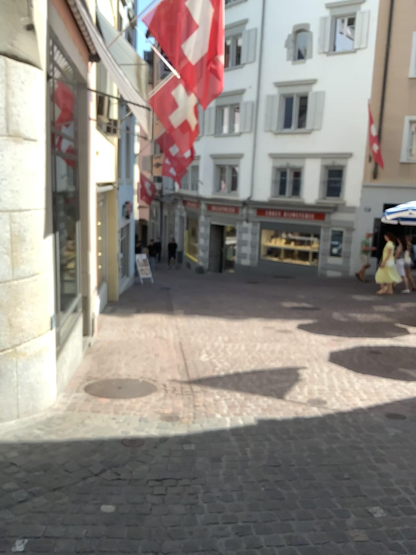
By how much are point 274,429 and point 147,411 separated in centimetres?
108

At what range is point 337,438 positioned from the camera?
12.0 ft

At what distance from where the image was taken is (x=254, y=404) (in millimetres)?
4418

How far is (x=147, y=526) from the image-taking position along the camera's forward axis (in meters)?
2.50

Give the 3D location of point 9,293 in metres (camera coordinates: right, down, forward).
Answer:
(-1.44, 0.11, 3.53)

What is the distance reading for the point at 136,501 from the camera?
273 cm

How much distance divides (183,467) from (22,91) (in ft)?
9.20

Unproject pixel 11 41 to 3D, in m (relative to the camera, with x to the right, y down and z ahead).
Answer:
(-1.32, -1.58, 3.28)

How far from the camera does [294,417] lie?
13.5 feet

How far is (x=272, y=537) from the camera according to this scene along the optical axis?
2.42 meters

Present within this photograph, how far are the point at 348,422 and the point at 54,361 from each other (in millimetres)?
2545

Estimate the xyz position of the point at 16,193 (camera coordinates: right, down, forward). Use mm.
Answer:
(-1396, -611, 3547)

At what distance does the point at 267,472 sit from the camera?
122 inches

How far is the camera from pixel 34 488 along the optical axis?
9.19 feet

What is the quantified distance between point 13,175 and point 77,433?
1.93 metres

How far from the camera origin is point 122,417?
3.98 metres

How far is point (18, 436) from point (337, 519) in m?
2.20

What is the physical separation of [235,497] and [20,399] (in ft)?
6.17
